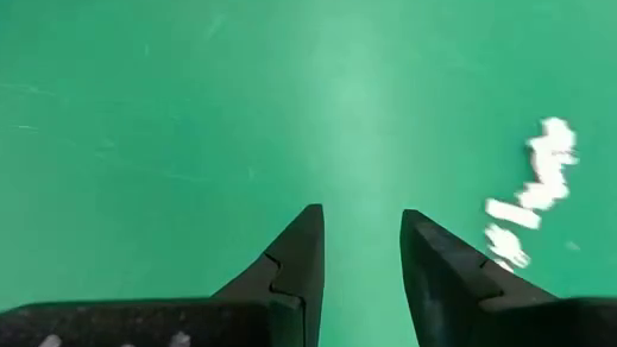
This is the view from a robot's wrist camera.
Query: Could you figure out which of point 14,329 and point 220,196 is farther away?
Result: point 220,196
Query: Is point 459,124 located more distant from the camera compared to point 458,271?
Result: yes
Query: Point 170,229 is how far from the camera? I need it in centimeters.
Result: 25.9
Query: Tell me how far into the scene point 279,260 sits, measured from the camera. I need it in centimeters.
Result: 7.4
